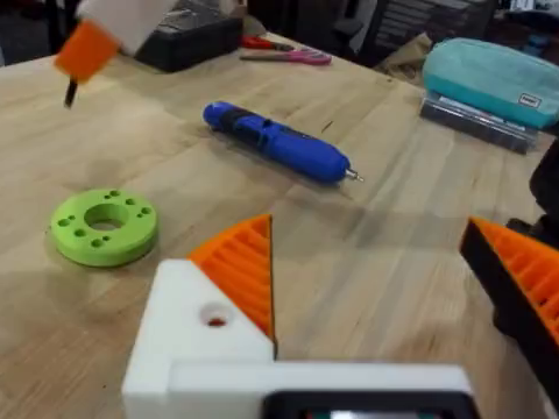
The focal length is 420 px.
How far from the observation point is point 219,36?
0.773m

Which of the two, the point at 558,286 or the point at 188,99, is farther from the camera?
the point at 188,99

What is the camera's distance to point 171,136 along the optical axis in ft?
1.774

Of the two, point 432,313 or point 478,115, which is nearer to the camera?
point 432,313

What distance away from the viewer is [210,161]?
20.27 inches

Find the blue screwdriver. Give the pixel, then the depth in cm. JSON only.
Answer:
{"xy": [275, 139], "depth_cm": 51.8}

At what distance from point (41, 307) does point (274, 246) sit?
20.5cm

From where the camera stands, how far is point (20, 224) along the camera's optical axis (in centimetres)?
37.2

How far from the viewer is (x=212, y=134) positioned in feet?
1.861

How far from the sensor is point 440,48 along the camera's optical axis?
759 mm

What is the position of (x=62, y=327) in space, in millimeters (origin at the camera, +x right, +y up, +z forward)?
(-157, -85, 303)

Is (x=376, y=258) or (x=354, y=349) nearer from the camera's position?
(x=354, y=349)

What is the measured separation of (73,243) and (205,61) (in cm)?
51.4

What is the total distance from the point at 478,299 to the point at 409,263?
0.235ft

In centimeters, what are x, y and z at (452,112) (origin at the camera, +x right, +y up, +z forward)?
(29.6, 16.6, 73.3)

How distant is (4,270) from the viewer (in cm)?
33.0

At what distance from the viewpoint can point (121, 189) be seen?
1.440ft

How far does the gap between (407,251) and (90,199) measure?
0.321 meters
